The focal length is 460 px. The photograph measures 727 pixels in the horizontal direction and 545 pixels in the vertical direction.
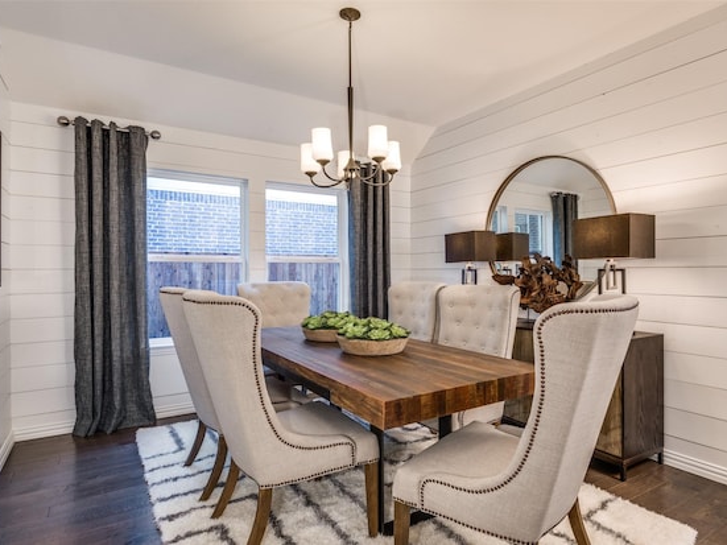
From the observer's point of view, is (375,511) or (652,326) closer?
(375,511)

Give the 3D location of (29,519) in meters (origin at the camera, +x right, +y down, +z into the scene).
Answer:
(-1.50, 1.11, 2.12)

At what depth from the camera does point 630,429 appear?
242 centimetres

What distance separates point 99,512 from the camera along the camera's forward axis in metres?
2.15

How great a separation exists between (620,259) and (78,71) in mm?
3670

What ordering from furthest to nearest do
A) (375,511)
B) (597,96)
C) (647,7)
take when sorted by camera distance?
(597,96) → (647,7) → (375,511)

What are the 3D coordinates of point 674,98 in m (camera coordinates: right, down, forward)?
(1.77, -0.99, 2.53)

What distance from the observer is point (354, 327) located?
217cm

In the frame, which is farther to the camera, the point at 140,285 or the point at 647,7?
the point at 140,285

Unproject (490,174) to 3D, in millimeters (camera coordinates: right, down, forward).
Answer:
(1060, -816, 3769)

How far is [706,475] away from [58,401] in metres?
4.06

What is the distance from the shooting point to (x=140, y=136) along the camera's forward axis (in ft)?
11.0

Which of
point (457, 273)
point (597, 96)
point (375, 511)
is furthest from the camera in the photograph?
point (457, 273)

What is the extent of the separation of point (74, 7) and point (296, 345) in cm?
216

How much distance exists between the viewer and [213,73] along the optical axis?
3283 mm

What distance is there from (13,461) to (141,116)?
241cm

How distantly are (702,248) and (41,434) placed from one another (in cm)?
426

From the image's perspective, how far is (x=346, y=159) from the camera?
8.54ft

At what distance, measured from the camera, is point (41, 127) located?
320 centimetres

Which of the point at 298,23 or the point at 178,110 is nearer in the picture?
the point at 298,23

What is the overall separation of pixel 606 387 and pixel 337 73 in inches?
111

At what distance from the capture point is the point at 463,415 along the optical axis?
2.29 m

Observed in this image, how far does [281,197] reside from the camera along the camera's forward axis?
4.23 metres
